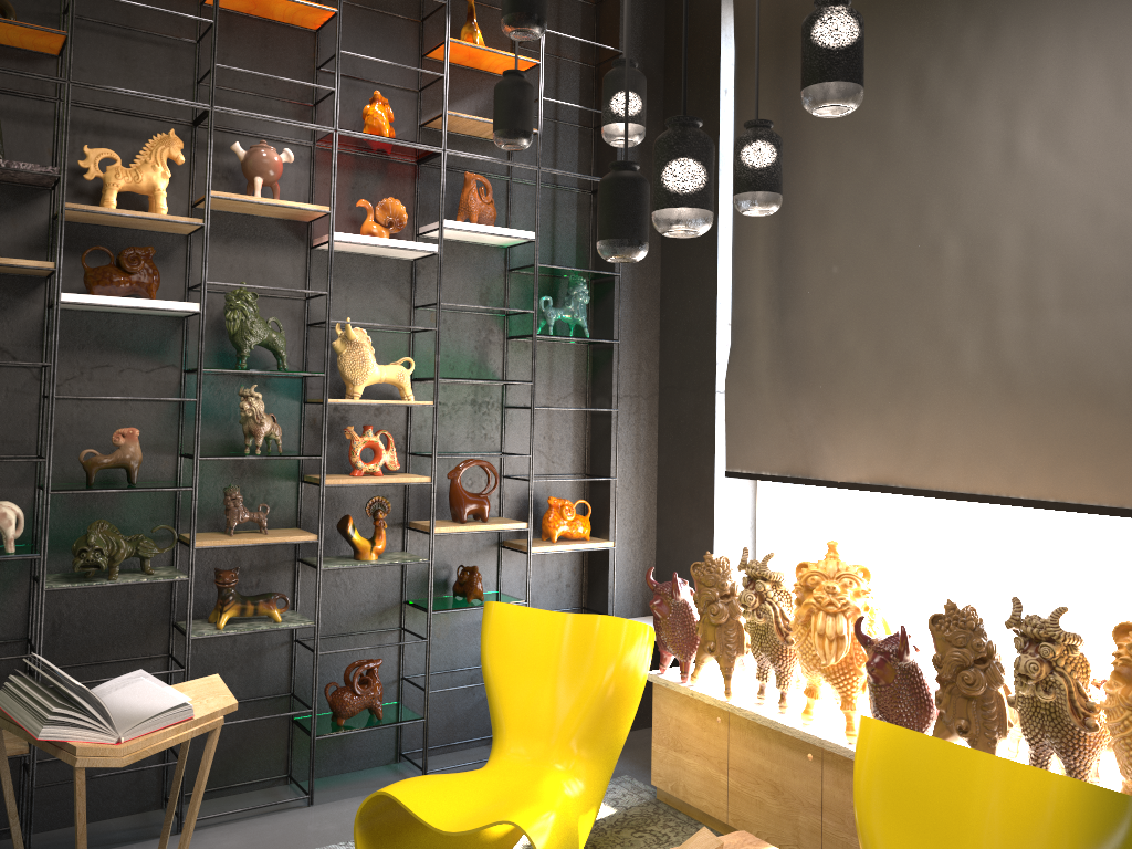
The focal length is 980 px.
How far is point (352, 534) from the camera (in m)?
4.138
